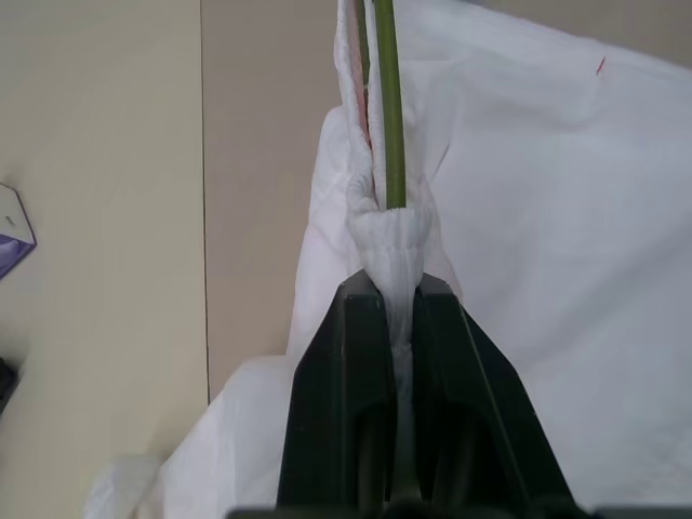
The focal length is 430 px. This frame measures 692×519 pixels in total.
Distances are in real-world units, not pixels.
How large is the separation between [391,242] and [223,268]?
0.817 ft

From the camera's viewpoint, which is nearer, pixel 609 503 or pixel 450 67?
pixel 609 503

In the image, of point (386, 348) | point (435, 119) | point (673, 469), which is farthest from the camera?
point (435, 119)

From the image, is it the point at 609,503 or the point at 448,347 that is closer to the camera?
the point at 448,347

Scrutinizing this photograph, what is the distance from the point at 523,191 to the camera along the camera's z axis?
238 mm

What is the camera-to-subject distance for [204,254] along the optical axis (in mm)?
316

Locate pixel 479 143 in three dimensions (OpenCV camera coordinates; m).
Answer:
(0.078, -0.069, 0.249)

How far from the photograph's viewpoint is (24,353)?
35.4 centimetres

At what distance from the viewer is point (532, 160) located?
241 mm

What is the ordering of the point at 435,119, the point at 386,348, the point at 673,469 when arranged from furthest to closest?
the point at 435,119
the point at 673,469
the point at 386,348

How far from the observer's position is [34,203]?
417mm

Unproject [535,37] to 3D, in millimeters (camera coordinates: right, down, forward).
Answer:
(119, -140, 264)

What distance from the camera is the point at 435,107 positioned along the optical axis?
0.261 metres

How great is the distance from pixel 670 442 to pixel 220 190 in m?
0.312

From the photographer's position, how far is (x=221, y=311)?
29.4 cm

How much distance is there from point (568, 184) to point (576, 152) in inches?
0.76

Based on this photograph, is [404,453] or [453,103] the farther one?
[453,103]

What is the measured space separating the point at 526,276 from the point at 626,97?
4.54 inches

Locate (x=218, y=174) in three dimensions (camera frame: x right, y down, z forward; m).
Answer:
(-0.100, -0.068, 0.337)

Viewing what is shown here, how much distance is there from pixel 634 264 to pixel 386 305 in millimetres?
198

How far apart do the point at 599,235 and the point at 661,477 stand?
116 mm

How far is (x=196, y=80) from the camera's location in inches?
15.25

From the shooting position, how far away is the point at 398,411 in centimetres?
7.2
